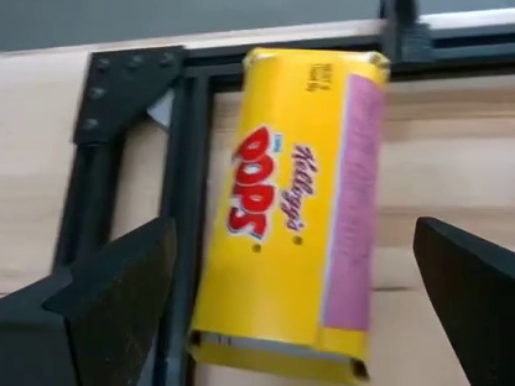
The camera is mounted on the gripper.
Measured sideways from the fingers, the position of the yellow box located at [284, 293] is 0.006 m left.
